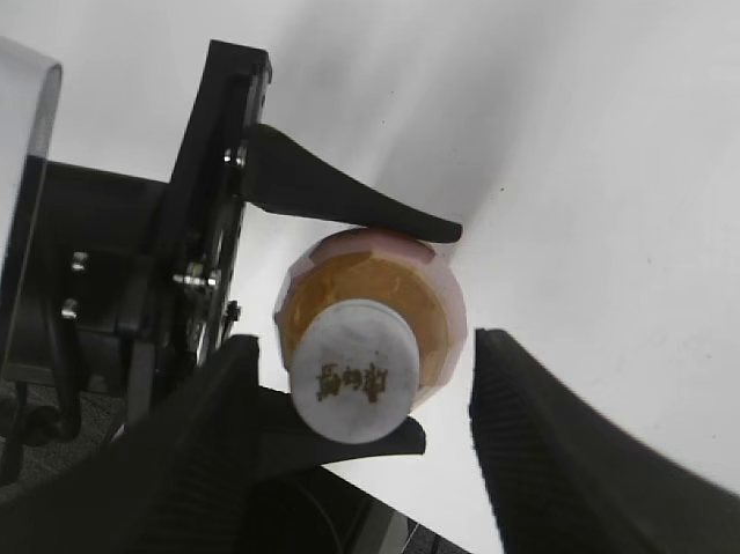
From the viewpoint of this photo, the spot at (388,422) is 13.0 centimetres away.
Measured from the camera, the cap near (352,371) is 12.8 centimetres away.
The direct distance between the spot at (674,39) and the spot at (23,53) works out to 32.3 centimetres.
The camera is separated from the spot at (454,133) by 33.0 centimetres.
The spot at (674,39) sits 31.1 centimetres from the camera.
The distance separating the spot at (454,133) and the cap near (352,371) is roughly 23.3 centimetres.
The range from the camera to the spot at (23,53) is 10.5 centimetres.
